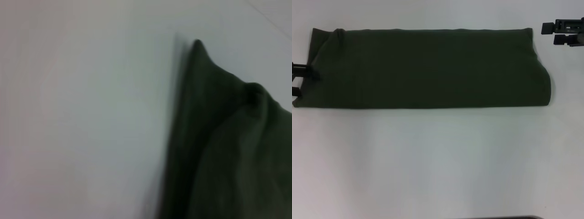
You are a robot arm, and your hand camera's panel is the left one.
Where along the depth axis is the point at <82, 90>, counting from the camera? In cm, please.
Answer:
I'd say 19.5 cm.
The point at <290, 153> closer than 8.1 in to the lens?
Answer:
No.
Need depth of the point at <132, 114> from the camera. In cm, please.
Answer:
21.5 cm from the camera.
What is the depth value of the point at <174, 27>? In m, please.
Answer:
Looks like 0.264 m.
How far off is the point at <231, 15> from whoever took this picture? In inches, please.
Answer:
It's about 12.7 in away.
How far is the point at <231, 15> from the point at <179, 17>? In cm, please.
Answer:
Roughly 8.6 cm.
